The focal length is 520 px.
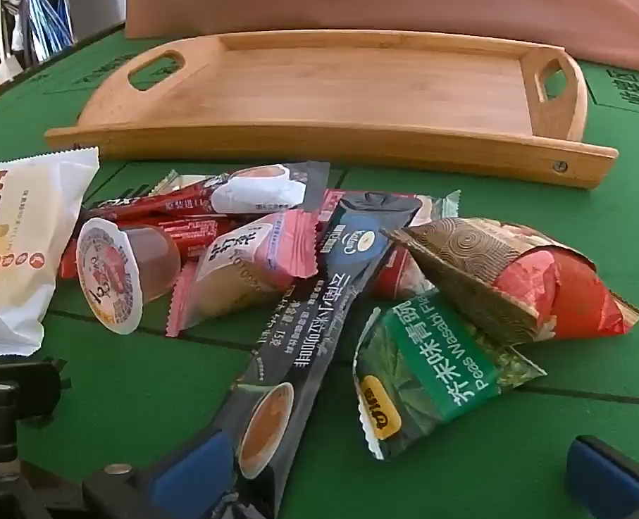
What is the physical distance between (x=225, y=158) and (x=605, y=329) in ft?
0.795

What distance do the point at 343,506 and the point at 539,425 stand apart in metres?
0.070

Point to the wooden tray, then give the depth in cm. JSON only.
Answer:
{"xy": [338, 83], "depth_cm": 40.7}

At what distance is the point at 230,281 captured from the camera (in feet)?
0.662

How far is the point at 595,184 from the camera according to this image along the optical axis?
0.265m

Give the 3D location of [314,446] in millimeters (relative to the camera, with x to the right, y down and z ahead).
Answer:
(-3, 58, 159)

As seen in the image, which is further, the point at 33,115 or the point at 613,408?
the point at 33,115

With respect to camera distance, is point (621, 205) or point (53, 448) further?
point (621, 205)

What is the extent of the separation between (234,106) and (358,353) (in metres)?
0.275

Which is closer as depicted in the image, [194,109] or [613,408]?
[613,408]

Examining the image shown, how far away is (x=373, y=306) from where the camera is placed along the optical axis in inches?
8.08

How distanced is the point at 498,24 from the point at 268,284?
0.479 meters

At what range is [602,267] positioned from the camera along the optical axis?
21.7cm

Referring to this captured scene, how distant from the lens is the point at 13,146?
0.429 meters

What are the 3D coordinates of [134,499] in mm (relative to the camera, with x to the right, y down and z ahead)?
(-32, 38, 76)

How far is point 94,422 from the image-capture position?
17.4 centimetres

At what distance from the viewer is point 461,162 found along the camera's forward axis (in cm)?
28.4

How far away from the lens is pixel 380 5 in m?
0.576
